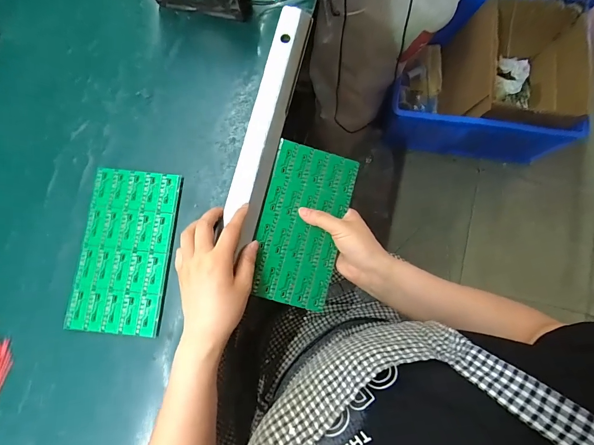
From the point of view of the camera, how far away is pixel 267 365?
47.1cm

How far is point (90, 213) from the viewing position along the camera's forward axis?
1.347ft

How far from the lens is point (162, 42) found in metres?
0.45

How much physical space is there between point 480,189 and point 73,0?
1101 mm

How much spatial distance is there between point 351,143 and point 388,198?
0.23m

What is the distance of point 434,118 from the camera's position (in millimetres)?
928

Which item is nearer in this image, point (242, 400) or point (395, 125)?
point (242, 400)

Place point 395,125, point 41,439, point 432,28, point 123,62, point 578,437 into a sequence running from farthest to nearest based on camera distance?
point 395,125
point 432,28
point 123,62
point 41,439
point 578,437

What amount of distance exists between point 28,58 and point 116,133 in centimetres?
16.8

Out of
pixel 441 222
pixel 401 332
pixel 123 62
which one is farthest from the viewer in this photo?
pixel 441 222

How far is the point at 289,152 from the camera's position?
1.367 feet

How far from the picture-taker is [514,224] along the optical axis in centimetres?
108.5

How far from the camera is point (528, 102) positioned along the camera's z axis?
1094 millimetres

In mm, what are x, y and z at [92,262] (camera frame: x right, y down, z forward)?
(-240, 47, 402)

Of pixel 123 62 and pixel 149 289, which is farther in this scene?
pixel 123 62

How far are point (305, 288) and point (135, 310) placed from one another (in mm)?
198

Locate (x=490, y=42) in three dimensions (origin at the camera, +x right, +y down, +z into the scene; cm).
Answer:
(52.1, -48.4, 89.2)

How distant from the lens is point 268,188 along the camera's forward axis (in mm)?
409

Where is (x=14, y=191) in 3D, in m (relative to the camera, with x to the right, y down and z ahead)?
(-0.347, -0.038, 0.423)

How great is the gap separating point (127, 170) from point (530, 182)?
1180 mm

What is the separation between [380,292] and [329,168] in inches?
6.37

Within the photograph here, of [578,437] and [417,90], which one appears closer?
[578,437]

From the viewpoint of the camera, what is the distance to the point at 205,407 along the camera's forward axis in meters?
0.32
